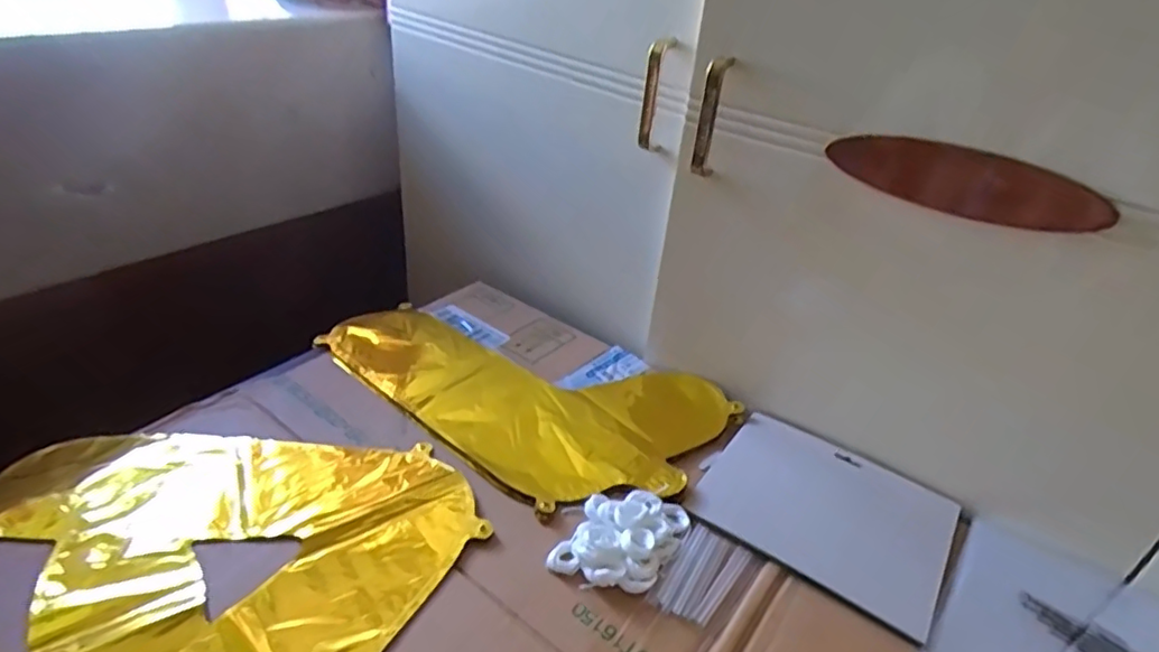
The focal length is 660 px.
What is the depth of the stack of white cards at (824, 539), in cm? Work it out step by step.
Endpoints: (714, 454), (941, 584)
True size ≈ 22.2 cm
Apparent size = √((941 − 714)² + (584 − 454)²) = 262 px
Distance from the camera = focal length × true size ÷ apparent size = 660 × 22.2 ÷ 262 = 55.9 cm
